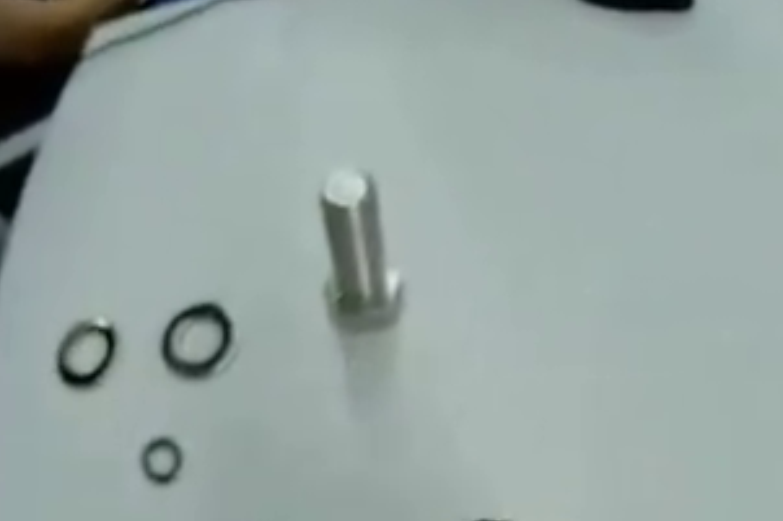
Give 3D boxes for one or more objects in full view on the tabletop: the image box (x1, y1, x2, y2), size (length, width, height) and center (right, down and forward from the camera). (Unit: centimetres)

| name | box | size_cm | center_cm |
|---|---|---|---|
| silver metal bolt | [321, 168, 402, 329] | [2.7, 1.6, 6.7] | [-1.3, -0.1, 20.3] |

